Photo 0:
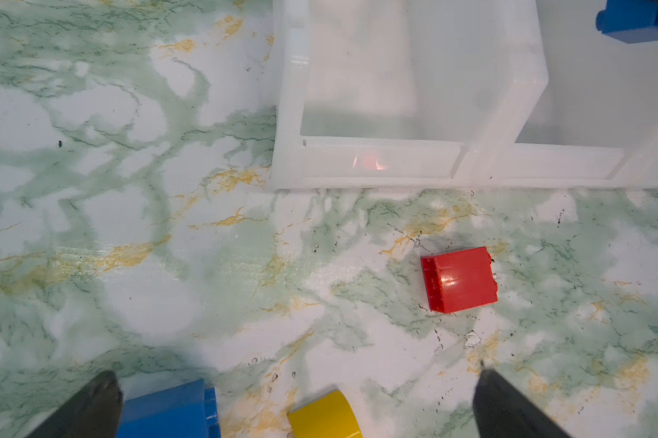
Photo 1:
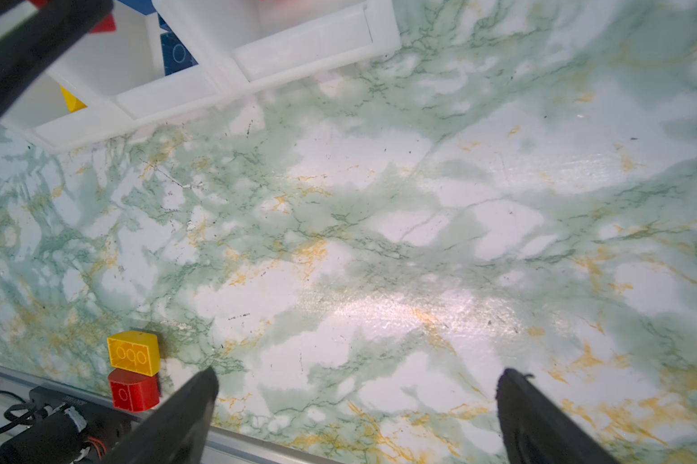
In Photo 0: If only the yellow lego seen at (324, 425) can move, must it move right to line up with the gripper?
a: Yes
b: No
b
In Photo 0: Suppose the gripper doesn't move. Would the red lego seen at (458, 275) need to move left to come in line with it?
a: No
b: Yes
b
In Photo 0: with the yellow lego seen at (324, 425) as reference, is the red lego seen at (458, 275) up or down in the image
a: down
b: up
b
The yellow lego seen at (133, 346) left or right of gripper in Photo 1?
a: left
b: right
a
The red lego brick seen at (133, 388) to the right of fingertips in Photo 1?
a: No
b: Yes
a
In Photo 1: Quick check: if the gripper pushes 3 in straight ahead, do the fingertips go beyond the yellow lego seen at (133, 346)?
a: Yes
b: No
b
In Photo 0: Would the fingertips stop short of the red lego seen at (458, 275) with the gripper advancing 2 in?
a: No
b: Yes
b
